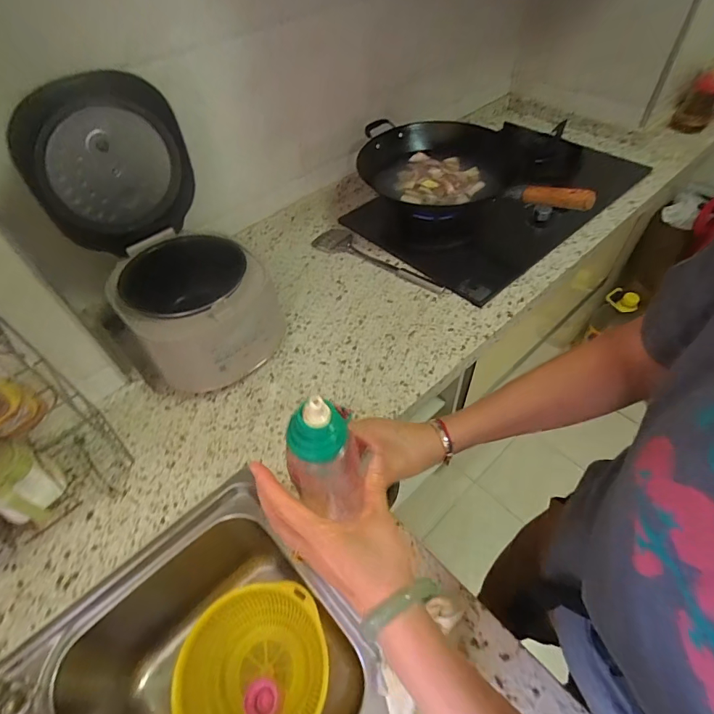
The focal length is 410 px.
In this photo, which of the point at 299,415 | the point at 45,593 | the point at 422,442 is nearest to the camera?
the point at 299,415

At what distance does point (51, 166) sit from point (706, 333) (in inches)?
30.45

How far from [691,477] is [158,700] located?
0.775m

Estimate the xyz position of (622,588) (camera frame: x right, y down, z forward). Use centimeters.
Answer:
(19.3, 16.9, 30.0)

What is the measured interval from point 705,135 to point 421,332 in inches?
46.38

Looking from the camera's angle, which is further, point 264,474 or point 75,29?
point 75,29

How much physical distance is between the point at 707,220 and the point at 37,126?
1.646 meters

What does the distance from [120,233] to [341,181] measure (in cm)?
59.1

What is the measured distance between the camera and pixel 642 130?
1217 mm

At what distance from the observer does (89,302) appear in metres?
0.833

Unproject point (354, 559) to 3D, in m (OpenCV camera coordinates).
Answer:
(-0.002, 0.153, 0.311)

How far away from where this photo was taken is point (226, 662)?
0.634 metres

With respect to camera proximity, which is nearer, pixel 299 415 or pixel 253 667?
pixel 299 415

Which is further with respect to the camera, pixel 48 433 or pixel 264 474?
pixel 48 433

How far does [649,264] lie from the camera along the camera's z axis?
1.453 metres

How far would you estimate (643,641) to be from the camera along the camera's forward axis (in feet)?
0.939

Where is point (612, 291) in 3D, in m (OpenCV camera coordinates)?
(0.941, -0.242, 1.513)

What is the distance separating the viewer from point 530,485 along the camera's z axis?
1274mm

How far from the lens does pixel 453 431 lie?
1.438 ft

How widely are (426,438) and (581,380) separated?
0.540 ft

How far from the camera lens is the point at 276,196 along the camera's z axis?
991 mm

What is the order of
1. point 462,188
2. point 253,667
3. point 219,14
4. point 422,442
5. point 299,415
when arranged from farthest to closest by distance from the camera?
point 219,14, point 462,188, point 253,667, point 422,442, point 299,415

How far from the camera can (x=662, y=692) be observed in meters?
0.281
